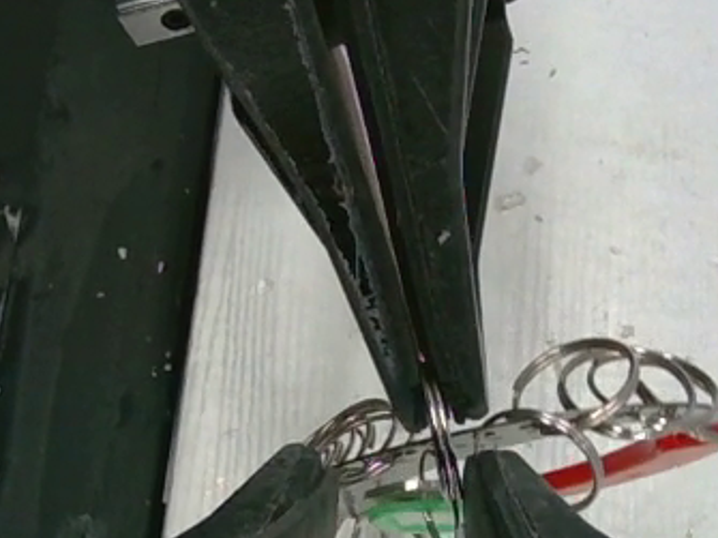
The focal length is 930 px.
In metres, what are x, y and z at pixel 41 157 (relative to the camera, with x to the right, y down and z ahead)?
(-0.115, -0.040, 0.351)

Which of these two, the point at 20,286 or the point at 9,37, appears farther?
the point at 9,37

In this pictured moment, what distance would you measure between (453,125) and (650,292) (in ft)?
0.714

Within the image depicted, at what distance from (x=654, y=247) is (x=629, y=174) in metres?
0.030

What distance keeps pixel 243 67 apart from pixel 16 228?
23.8 centimetres

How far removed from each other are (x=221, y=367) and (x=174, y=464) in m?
0.036

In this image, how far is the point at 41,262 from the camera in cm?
33.7

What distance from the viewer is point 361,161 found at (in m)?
0.134

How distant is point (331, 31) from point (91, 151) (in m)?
0.240

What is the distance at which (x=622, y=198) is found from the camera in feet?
1.111

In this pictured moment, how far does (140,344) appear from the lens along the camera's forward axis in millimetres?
326

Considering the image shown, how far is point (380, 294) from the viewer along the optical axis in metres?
0.139

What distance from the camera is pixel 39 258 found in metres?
0.337

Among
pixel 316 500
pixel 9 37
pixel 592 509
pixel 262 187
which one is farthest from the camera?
pixel 9 37

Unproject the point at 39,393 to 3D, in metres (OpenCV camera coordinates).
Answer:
(-0.108, 0.043, 0.320)

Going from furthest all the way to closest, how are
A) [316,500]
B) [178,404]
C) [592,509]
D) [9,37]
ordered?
[9,37] → [178,404] → [592,509] → [316,500]

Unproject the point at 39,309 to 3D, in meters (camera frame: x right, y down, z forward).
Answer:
(-0.111, 0.015, 0.331)

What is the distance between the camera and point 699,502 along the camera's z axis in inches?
11.79

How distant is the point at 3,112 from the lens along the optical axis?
1.172ft

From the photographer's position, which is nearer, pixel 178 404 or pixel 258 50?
pixel 258 50

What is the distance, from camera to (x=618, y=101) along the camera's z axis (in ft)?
1.156

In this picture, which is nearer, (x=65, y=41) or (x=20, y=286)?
(x=20, y=286)

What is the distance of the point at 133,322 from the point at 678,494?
19.5cm
